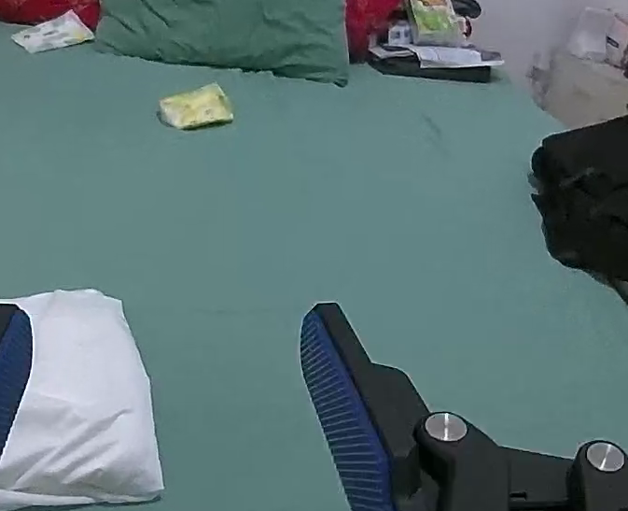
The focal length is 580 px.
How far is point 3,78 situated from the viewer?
3.269 feet

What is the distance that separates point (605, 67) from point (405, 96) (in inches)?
54.30

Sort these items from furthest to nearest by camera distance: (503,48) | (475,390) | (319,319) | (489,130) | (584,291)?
(503,48) > (489,130) > (584,291) > (475,390) > (319,319)

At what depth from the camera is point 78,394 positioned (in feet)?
1.31

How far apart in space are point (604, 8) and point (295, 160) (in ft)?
6.61

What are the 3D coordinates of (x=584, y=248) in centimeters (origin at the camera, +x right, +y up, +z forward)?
(38.2, -0.4, 74.5)

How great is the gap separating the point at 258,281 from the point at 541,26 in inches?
80.41

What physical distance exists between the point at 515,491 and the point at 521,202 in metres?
0.88

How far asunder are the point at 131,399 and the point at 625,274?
626 millimetres

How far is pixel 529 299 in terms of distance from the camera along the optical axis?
0.68 metres

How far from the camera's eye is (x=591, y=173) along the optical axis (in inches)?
31.44

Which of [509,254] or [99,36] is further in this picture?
[99,36]

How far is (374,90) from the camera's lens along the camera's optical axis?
1254mm

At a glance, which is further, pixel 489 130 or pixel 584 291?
pixel 489 130

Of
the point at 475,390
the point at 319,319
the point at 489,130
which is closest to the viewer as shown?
the point at 319,319

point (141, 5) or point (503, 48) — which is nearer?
point (141, 5)

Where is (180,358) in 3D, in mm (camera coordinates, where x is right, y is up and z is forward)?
(-115, -93, 500)

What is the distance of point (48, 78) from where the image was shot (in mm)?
1036

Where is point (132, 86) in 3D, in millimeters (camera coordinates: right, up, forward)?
(-351, 331, 1056)

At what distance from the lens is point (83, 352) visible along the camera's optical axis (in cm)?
43.3

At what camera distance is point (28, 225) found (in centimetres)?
61.5

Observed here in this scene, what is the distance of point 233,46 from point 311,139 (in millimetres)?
390

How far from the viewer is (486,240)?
2.541ft
